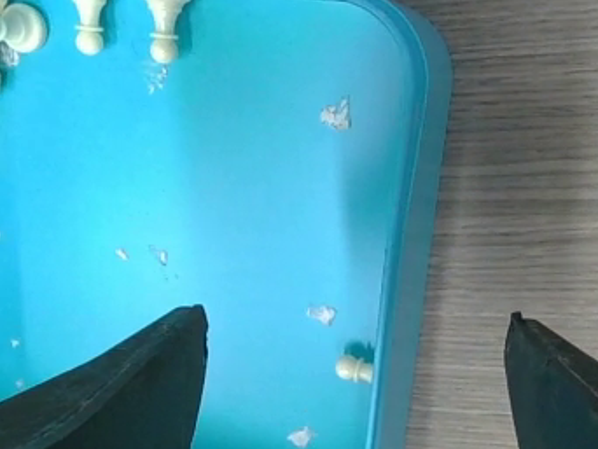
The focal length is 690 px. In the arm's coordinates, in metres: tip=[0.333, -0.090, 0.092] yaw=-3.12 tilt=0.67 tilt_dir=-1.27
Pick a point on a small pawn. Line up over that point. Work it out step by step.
Small pawn: at (20, 27)
Where the gripper would land: (370, 301)
Offset right in the image ≈ -0.130 m
Offset up in the image ≈ 0.069 m
Image right, in the arm's axes = (cos(yaw), sin(yaw)) = (cos(-3.12), sin(-3.12)) = (-1.000, -0.022)
Image up, in the arm's axes = (-sin(yaw), cos(yaw)) = (0.022, -1.000)
Move = offset right * image right + offset up * image up = -0.130 * (-1.000, -0.022) + 0.069 * (0.022, -1.000) = (0.132, -0.066) m
New position = tip + move = (0.333, -0.090) + (0.132, -0.066) = (0.465, -0.156) m
Distance to move = sqrt(0.132^2 + (-0.066)^2) = 0.148 m
Lined up before moving (within 0.02 m)? 0.148 >= 0.02, so no
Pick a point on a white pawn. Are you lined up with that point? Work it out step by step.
White pawn: at (166, 0)
Where the gripper would land: (370, 301)
Offset right in the image ≈ -0.073 m
Offset up in the image ≈ 0.076 m
Image right, in the arm's axes = (cos(yaw), sin(yaw)) = (cos(-3.12), sin(-3.12)) = (-1.000, -0.022)
Image up, in the arm's axes = (-sin(yaw), cos(yaw)) = (0.022, -1.000)
Move = offset right * image right + offset up * image up = -0.073 * (-1.000, -0.022) + 0.076 * (0.022, -1.000) = (0.075, -0.074) m
New position = tip + move = (0.333, -0.090) + (0.075, -0.074) = (0.408, -0.164) m
Distance to move = sqrt(0.075^2 + (-0.074)^2) = 0.105 m
Lined up (within 0.02 m)? 0.105 >= 0.02, so no
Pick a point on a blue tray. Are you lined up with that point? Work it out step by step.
Blue tray: at (137, 187)
Where the gripper would land: (370, 301)
Offset right in the image ≈ -0.096 m
Offset up in the image ≈ 0.015 m
Image right, in the arm's axes = (cos(yaw), sin(yaw)) = (cos(-3.12), sin(-3.12)) = (-1.000, -0.022)
Image up, in the arm's axes = (-sin(yaw), cos(yaw)) = (0.022, -1.000)
Move = offset right * image right + offset up * image up = -0.096 * (-1.000, -0.022) + 0.015 * (0.022, -1.000) = (0.096, -0.013) m
New position = tip + move = (0.333, -0.090) + (0.096, -0.013) = (0.429, -0.103) m
Distance to move = sqrt(0.096^2 + (-0.013)^2) = 0.097 m
Lined up (within 0.02 m)? 0.097 >= 0.02, so no
